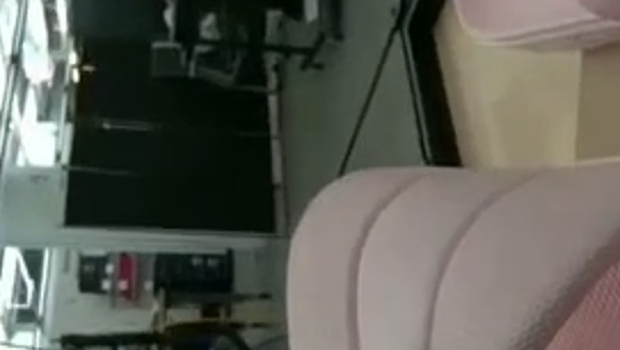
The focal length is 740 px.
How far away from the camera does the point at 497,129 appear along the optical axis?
1.386 ft

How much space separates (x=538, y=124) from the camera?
0.373 m

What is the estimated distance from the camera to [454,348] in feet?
0.296

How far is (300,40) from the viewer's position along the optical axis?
14.423ft

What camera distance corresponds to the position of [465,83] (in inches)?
18.63

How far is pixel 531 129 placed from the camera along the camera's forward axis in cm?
38.2

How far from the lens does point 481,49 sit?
452mm

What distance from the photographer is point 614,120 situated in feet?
1.000

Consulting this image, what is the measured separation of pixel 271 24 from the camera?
438.9cm
